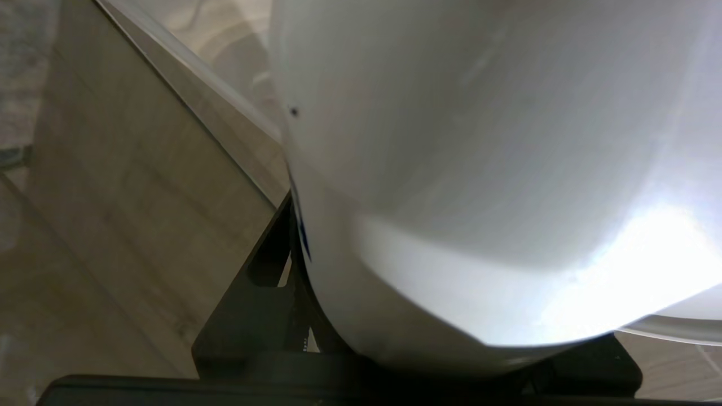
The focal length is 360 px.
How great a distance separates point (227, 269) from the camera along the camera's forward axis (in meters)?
0.823

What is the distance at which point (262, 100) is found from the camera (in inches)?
9.10
